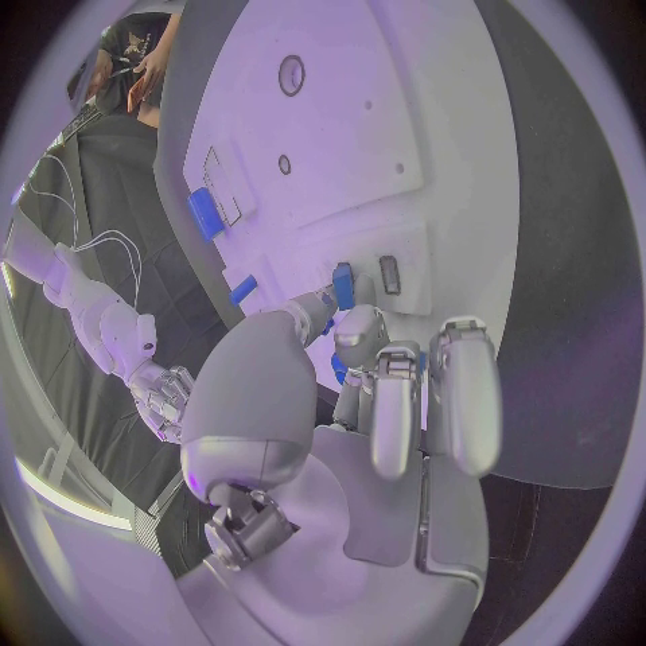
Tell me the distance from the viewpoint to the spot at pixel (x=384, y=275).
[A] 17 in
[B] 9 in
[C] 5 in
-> [C]
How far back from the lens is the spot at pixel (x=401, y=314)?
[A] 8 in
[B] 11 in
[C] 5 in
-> [C]
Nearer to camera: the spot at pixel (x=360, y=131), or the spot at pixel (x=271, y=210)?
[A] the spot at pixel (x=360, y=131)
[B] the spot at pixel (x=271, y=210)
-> [A]
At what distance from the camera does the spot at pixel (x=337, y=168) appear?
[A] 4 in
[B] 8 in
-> [A]
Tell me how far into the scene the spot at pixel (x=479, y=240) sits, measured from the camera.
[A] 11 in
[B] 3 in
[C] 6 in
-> [B]
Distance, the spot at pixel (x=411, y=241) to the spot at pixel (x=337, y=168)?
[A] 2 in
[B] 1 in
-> [A]
